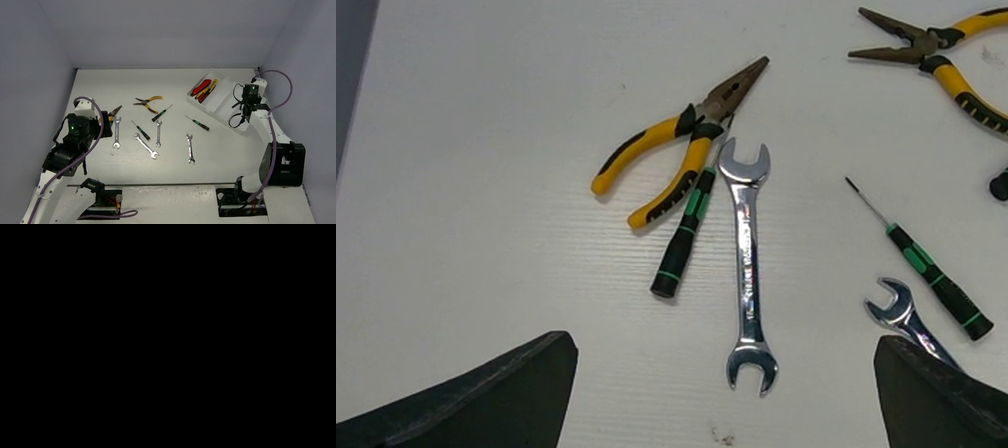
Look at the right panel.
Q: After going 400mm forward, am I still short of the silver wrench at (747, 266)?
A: No.
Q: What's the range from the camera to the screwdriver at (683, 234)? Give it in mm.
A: Roughly 381mm.
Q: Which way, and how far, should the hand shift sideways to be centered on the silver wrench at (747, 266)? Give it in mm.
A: Roughly 8mm to the right for the silver wrench at (747, 266).
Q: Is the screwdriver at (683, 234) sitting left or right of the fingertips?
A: Confirmed: left.
